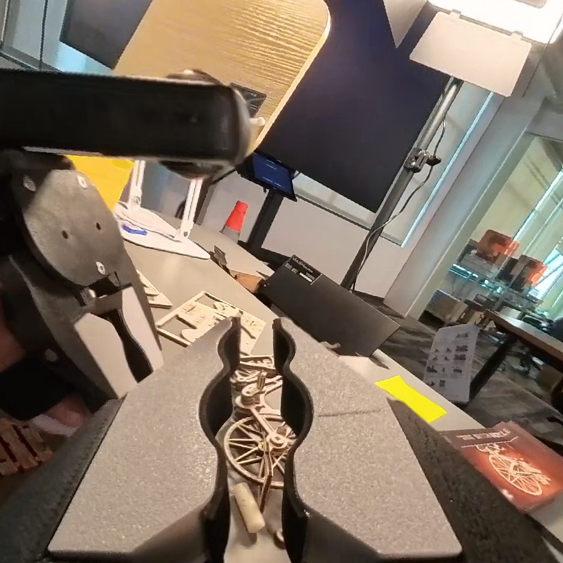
1. Q: distance between the spot at (236, 527) and the spot at (259, 36)?
[A] 1.776m
[B] 0.625m
[C] 1.054m
B
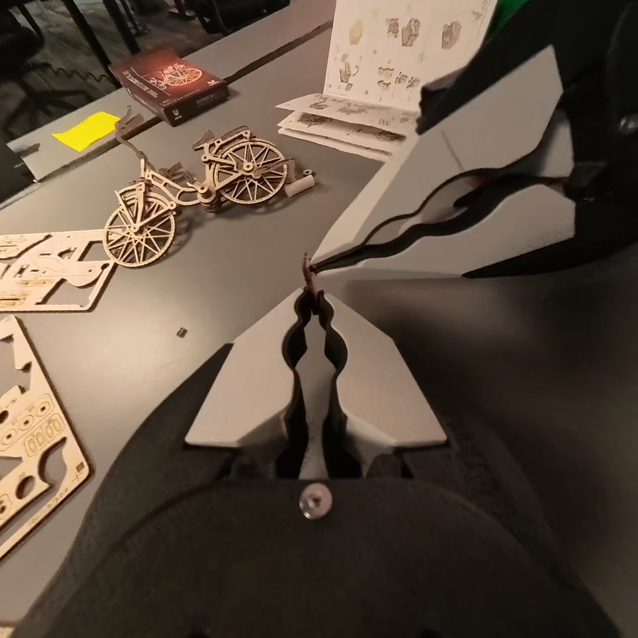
2. Q: distance between the spot at (91, 44) and the spot at (429, 104)?
[A] 0.683m
[B] 1.347m
[C] 5.230m
[D] 2.654m
D
